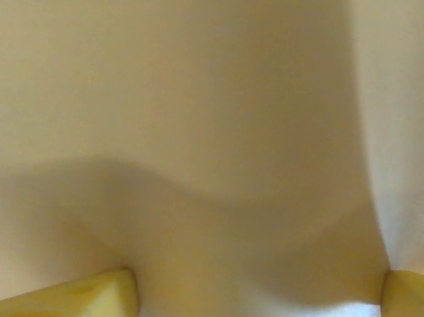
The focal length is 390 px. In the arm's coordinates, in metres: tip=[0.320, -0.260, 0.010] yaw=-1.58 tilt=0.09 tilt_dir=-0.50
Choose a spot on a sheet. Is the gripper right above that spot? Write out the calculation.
Sheet: at (244, 86)
Spot straight below the gripper: (259, 287)
Offset right in the image ≈ -0.002 m
Offset up in the image ≈ 0.050 m
Image right, in the arm's axes = (cos(yaw), sin(yaw)) = (cos(-1.58), sin(-1.58)) = (-0.009, -1.000)
Image up, in the arm's axes = (-sin(yaw), cos(yaw)) = (1.000, -0.009)
Move = offset right × image right + offset up × image up = -0.002 × (-0.009, -1.000) + 0.050 × (1.000, -0.009) = (0.050, 0.002) m
New position = tip + move = (0.320, -0.260) + (0.050, 0.002) = (0.370, -0.258) m
Length of the move = √(0.050² + 0.002²) = 0.050 m
Lined up (within 0.02 m)? 0.050 ≥ 0.02, so no
